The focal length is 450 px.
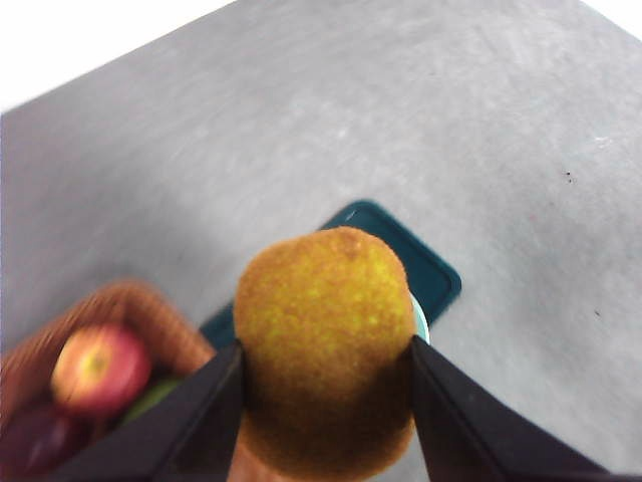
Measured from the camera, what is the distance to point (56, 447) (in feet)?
1.128

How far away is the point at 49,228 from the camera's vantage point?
0.485 metres

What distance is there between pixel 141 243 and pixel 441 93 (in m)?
0.455

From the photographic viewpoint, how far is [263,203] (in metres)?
0.536

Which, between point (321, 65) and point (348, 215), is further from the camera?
point (321, 65)

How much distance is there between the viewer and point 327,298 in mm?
113

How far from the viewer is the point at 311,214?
1.766ft

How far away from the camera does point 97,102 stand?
1.863ft

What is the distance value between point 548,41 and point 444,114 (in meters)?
0.267

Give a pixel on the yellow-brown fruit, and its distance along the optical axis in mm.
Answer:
(327, 346), 109 mm

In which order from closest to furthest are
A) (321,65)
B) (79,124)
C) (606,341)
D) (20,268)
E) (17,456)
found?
(17,456)
(20,268)
(606,341)
(79,124)
(321,65)

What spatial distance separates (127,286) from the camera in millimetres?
408

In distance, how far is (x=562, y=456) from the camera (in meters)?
0.070

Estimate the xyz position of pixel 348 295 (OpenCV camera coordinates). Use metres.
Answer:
(0.005, 0.014, 0.114)

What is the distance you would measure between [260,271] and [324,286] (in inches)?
0.78

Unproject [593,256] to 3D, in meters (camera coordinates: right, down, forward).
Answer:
(0.326, 0.019, 0.565)

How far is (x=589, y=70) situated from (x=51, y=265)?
0.801 meters

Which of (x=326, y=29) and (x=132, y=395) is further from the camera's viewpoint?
(x=326, y=29)
